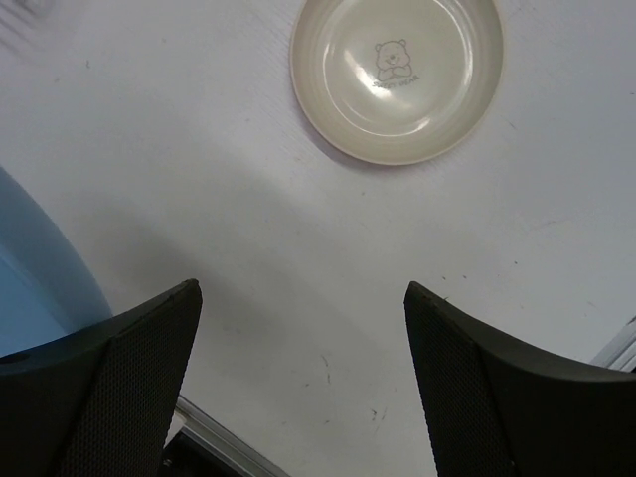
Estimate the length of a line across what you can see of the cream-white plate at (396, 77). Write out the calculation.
True size ≈ 19.8 cm
Edges: (293, 82), (498, 82)
Apparent size = 498 - 293 = 205 px
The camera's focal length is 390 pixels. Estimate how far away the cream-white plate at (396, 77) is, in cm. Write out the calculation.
Distance from the camera = focal length · true size / apparent size = 390 · 19.8 / 205 = 37.7 cm
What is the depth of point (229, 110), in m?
0.404
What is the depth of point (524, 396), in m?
0.062
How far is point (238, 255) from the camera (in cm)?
42.7
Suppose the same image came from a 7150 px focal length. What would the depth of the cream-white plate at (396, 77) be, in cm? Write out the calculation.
Distance from the camera = focal length · true size / apparent size = 7150 · 19.8 / 205 = 690.6 cm
